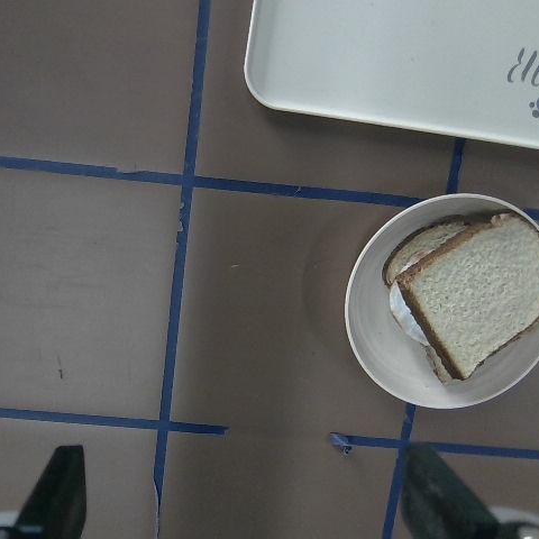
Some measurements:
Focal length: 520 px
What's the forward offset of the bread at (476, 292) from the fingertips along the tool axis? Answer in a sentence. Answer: Only counting the approach direction, the bread at (476, 292) is forward of the fingertip plane by 11.8 inches.
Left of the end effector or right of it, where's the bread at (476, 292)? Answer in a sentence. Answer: The bread at (476, 292) is positioned to the gripper's right.
